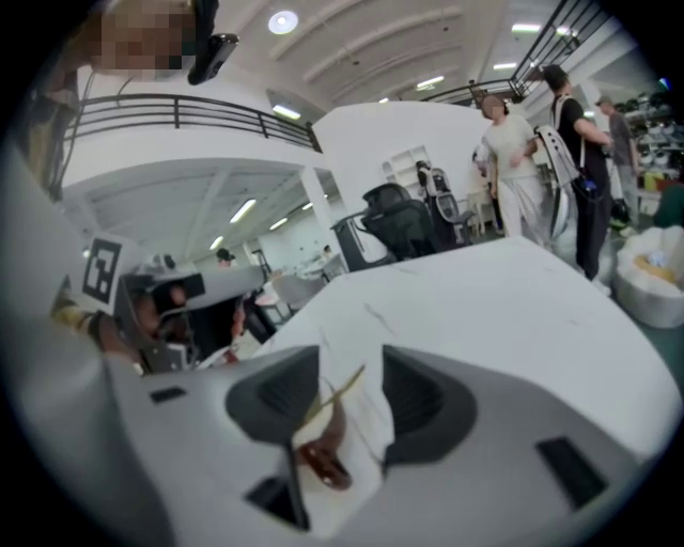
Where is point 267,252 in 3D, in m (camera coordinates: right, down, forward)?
(-3.214, -0.704, 6.123)

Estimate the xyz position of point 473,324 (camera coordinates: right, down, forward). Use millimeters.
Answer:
(192, 82, 198)

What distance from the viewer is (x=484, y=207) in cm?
217.2

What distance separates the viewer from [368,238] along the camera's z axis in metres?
2.46

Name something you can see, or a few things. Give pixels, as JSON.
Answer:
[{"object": "golden spoon handle", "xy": [340, 393]}]

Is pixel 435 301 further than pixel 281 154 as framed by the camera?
No

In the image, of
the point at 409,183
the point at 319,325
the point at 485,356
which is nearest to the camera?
the point at 485,356

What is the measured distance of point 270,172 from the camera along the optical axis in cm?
275.6

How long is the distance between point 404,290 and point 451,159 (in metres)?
3.17

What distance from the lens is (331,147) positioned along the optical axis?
118.49 inches

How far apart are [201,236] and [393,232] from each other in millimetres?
5220

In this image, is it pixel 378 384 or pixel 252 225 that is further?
pixel 252 225

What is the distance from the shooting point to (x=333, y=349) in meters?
0.28

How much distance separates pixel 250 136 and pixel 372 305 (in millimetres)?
2845

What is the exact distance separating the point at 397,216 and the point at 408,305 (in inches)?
25.03

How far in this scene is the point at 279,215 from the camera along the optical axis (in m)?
5.16

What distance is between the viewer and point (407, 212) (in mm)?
762

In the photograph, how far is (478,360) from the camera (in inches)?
5.77
